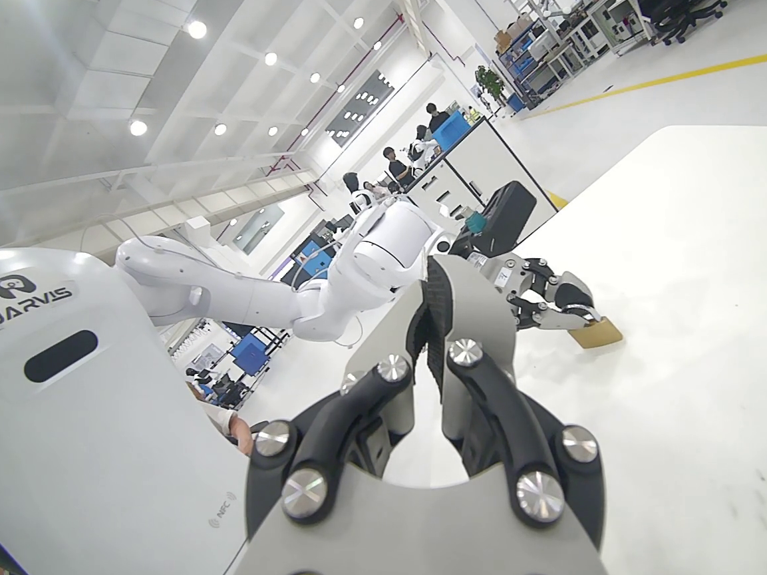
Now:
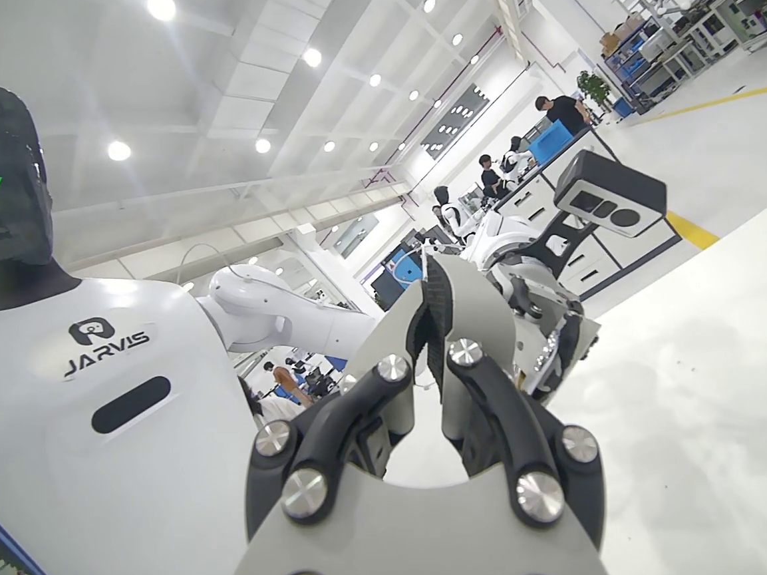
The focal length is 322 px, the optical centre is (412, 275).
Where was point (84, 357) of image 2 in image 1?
[9, 309]
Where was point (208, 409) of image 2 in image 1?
[139, 362]
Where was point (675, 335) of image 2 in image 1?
hidden
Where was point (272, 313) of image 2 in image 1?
[188, 284]
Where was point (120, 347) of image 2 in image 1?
[44, 300]
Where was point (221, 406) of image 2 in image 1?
[151, 360]
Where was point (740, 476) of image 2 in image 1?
[574, 348]
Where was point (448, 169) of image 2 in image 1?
[356, 157]
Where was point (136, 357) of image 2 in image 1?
[61, 310]
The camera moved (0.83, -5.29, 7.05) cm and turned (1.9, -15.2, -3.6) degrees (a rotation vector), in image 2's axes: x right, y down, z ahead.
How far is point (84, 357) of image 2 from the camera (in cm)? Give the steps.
Match in image 1: (9, 309)
Lens distortion: too large to triangulate
Depth ≈ 26.1 cm
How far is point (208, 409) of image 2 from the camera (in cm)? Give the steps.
Match in image 1: (139, 362)
Lens distortion: too large to triangulate
Depth ≈ 33.7 cm
